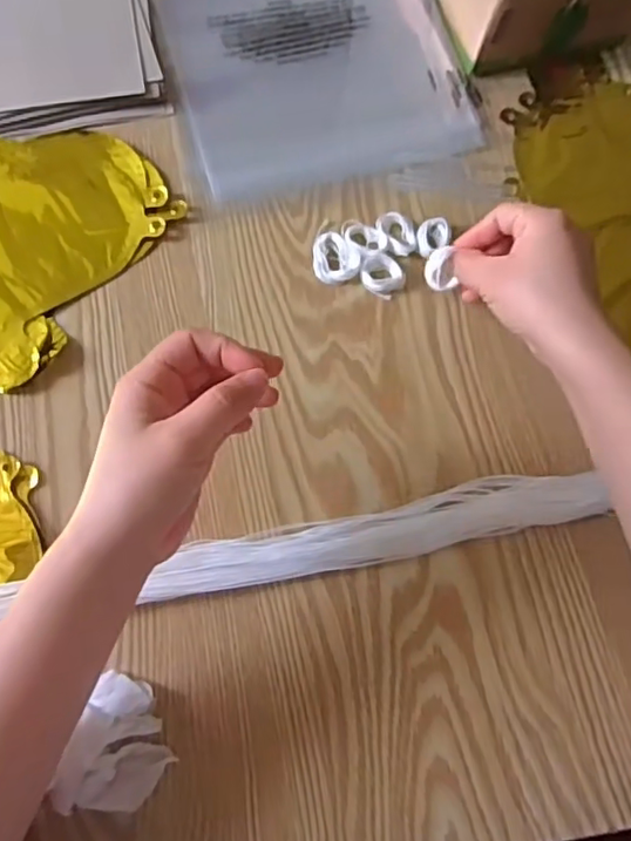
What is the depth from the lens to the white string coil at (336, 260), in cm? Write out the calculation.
Edges: (336, 230), (336, 285)
True size across the line of sight ~ 3.6 cm
Apparent size = 285 - 230 = 55 px
Focal length ~ 690 px
Distance from the camera = focal length * true size / apparent size = 690 * 3.6 / 55 = 45.2 cm
